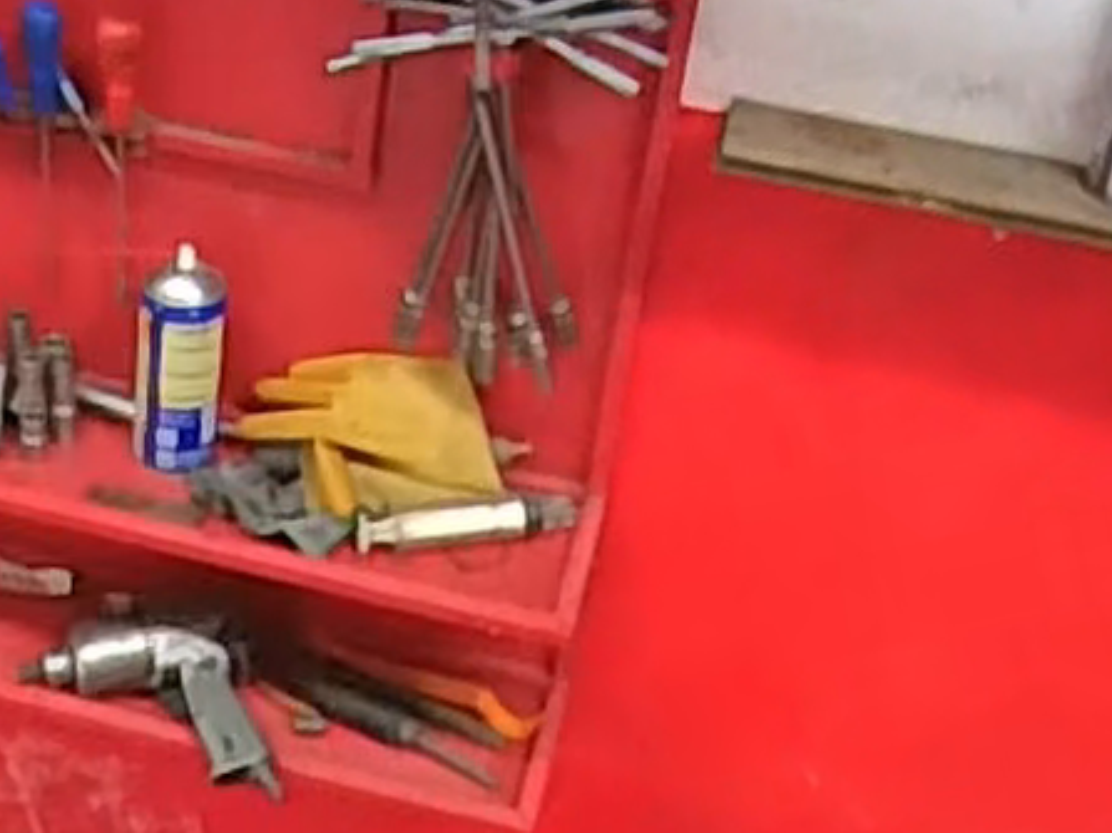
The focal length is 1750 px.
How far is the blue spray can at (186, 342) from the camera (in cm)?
132.6
